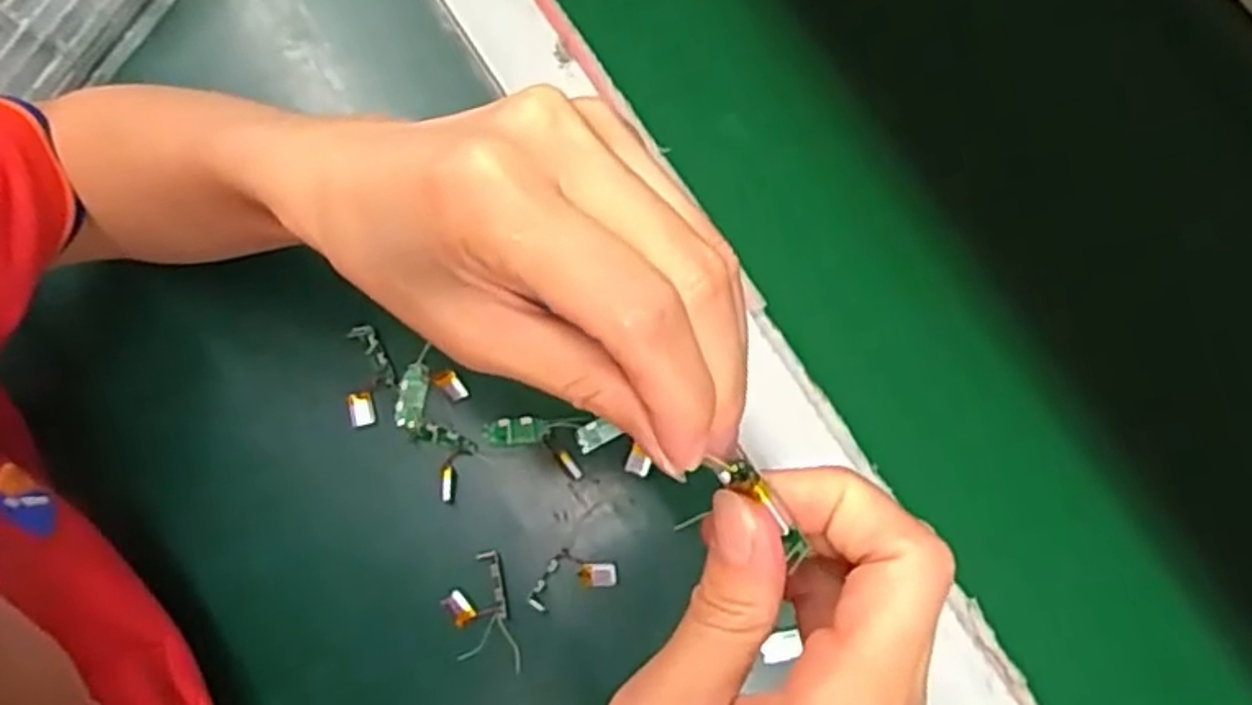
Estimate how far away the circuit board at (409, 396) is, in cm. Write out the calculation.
Edges: (418, 362), (406, 429)
Real span ≈ 3.1 cm
Apparent span = √((418 − 406)² + (429 − 362)²) = 68 px
Focal length ≈ 920 px
Distance from the camera = focal length × real span / apparent span = 920 × 3.1 / 68 = 41.9 cm
